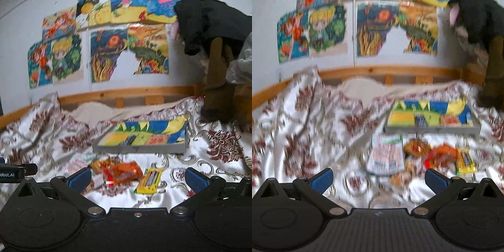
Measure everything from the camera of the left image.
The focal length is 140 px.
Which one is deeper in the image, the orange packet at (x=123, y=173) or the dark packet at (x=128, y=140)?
I'd go with the dark packet.
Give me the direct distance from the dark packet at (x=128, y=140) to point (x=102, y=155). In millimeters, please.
approx 122 mm
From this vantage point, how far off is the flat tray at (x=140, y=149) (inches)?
Approximately 18.9 in.
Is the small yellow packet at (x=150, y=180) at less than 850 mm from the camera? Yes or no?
yes
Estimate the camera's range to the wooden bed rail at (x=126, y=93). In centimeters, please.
It's 90.0 cm away.
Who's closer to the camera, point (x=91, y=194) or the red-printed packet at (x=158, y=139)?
Point (x=91, y=194), I think.
